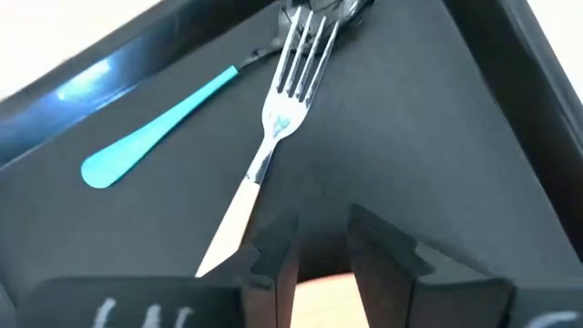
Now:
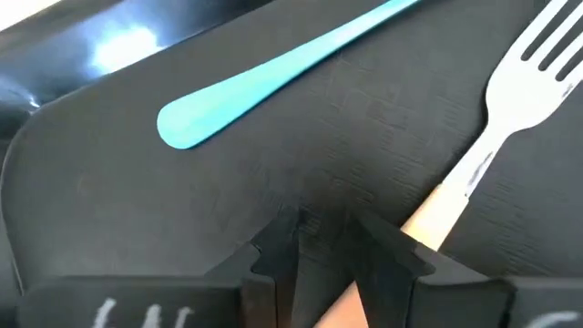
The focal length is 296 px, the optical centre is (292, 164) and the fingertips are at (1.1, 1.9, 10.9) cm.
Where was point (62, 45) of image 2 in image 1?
[11, 125]
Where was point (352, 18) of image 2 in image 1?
[198, 89]
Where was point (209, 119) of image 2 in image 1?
[117, 165]
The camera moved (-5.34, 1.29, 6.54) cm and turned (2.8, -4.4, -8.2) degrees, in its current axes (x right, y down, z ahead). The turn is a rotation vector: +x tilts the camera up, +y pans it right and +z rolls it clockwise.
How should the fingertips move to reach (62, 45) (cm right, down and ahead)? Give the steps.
In image 1: (11, 125)
Lens distortion: small
Corrected for the turn = (11, 125) rotated by (-2.8, 4.4, 8.2) degrees = (60, 106)
Parallax in y = 106 - 45 = 61 px
Pixels from centre = 106 - 164 = -58 px
Depth = (focal length * move down - pixels from centre * move ahead) / parallax = (296 * 1.29 - (-58) * 6.54) / 61 = (381.84 - (-379.32)) / 61 = 761.16 / 61 = 12.5 cm
Right of the camera: about -9.9 cm
Down from the camera: about -5.1 cm
Offset = (right, down, depth) - fingertips = (-9.9, -5.1, 12.5) - (1.1, 1.9, 10.9) = (-11.0, -7.0, 1.6) cm
If I closed now, would that point be between the fingertips? no
